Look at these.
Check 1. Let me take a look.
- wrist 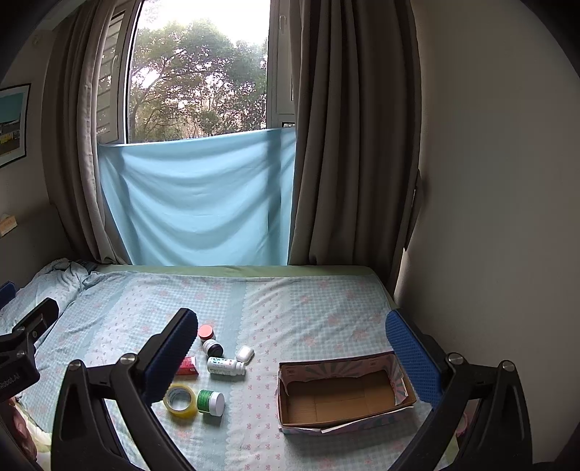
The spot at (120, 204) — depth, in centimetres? It's 106.7 centimeters away.
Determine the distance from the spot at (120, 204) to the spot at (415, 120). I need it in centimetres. 164.0 centimeters or so.
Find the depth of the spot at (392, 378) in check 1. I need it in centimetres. About 48.9 centimeters from the camera.
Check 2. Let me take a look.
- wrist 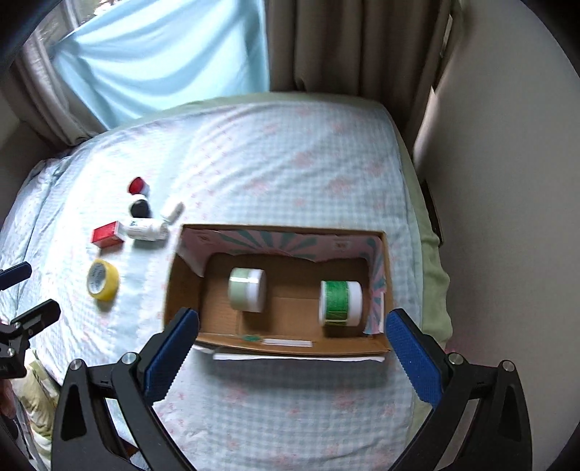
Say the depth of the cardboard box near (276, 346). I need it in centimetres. 26.9 centimeters or so.
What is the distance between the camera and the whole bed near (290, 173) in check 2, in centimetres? Maybe 46.7 centimeters.
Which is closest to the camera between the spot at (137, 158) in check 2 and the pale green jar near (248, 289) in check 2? The pale green jar near (248, 289) in check 2 is nearer the lens.
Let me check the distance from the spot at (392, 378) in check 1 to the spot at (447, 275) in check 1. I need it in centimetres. Around 44.1 centimeters, point to point.
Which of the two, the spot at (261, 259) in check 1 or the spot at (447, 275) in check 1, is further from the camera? Looks like the spot at (261, 259) in check 1.
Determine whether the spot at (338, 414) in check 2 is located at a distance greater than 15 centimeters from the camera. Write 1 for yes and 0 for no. 1
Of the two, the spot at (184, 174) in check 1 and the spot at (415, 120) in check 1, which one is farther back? The spot at (184, 174) in check 1 is more distant.
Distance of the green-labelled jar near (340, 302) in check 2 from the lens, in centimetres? The green-labelled jar near (340, 302) in check 2 sits about 29.2 centimeters away.
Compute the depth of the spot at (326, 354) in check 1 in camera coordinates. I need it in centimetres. 62.0 centimeters.
